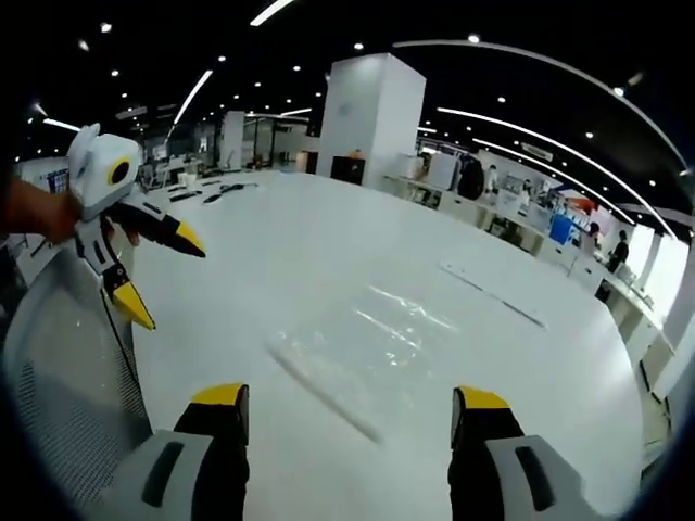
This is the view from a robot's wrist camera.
Q: How far from the camera would you say the point @ (370, 114) is?
A: approximately 213.5 cm
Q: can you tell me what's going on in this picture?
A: a fisheye view of a big open room with a dark ceiling, where a hand holds a second gripper on the left over a white table with a clear plastic item on it.
Q: Can you estimate how far the point @ (370, 114) is from the bag @ (370, 347)?
A: approximately 273.6 cm
Q: Determine the distance from the spot at (220, 177) to the thin strip @ (492, 293).
A: approximately 166.2 cm
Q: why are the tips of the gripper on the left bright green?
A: they're not green, they're yellow
Q: Depth of the thin strip @ (492, 293) from the viewer?
A: approximately 44.3 cm
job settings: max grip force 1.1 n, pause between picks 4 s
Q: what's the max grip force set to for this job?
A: the max grip force is set to 1.1 n.
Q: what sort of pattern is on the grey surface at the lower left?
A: lots of tiny dots or holes
